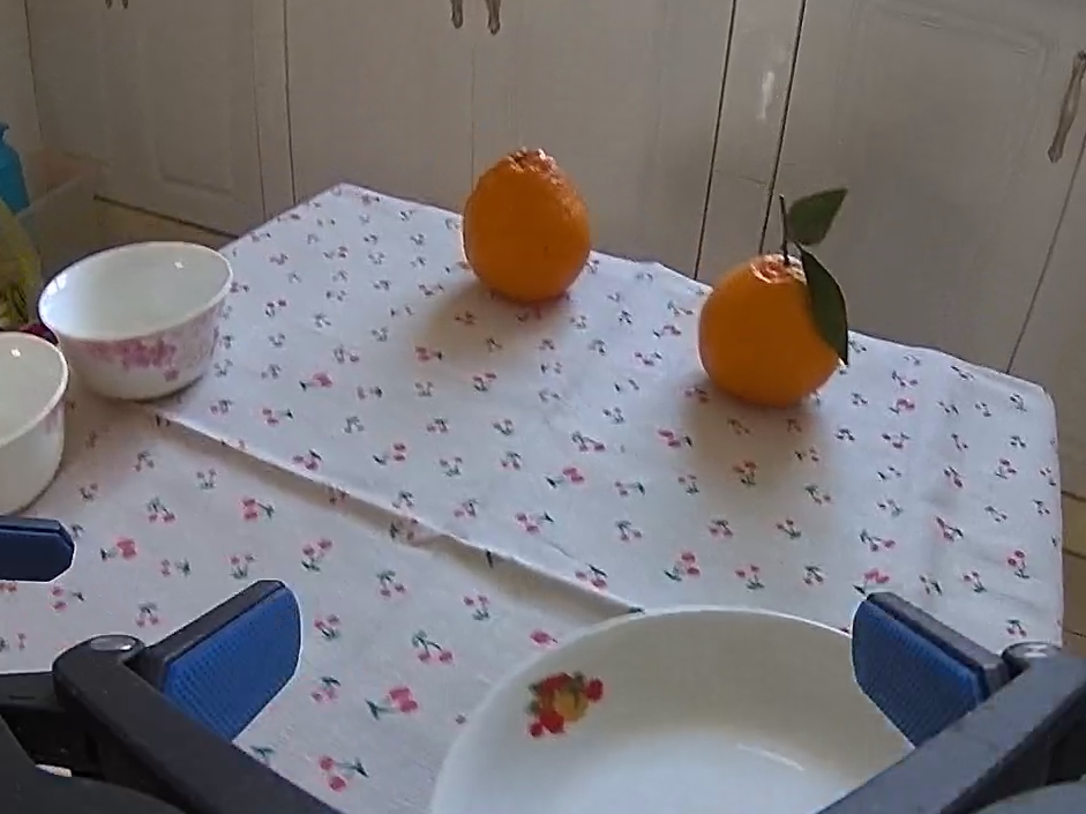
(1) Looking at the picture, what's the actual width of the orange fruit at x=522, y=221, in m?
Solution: roughly 0.080 m
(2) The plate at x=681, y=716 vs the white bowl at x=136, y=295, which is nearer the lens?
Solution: Should be the plate.
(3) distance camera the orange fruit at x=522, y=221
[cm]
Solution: Close to 50.5 cm.
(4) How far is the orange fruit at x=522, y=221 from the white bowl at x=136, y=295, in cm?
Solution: Just about 23.5 cm.
